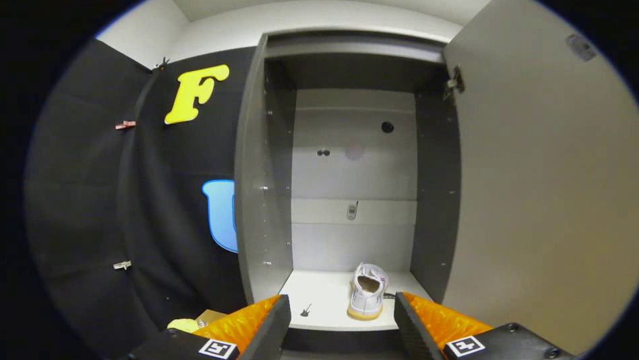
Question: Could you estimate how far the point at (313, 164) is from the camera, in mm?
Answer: 611 mm

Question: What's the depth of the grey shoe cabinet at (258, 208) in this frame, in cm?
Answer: 36.5 cm

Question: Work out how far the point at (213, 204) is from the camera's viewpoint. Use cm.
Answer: 68.4 cm

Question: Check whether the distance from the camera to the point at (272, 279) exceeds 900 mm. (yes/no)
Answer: No

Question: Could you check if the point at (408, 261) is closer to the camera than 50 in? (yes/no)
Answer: Yes

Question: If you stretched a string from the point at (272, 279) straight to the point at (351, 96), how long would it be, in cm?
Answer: 59.1 cm

